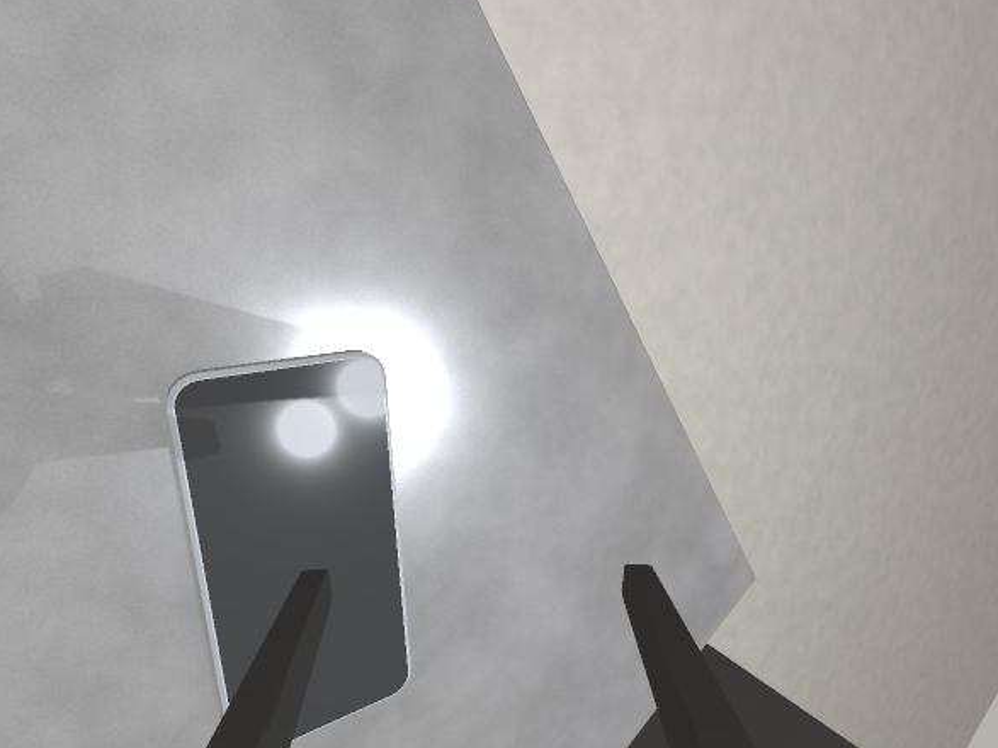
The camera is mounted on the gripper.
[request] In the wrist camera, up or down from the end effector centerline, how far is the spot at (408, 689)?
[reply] 121 mm down
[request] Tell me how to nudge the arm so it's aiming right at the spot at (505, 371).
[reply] 13 mm to the right, then 9 mm up
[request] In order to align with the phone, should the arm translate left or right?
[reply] left
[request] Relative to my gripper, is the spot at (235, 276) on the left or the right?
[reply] left
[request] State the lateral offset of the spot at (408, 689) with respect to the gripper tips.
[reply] 30 mm to the left
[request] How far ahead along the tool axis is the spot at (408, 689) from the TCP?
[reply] approx. 70 mm
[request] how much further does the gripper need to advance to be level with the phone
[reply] approx. 58 mm
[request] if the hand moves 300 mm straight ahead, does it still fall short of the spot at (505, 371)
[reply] no
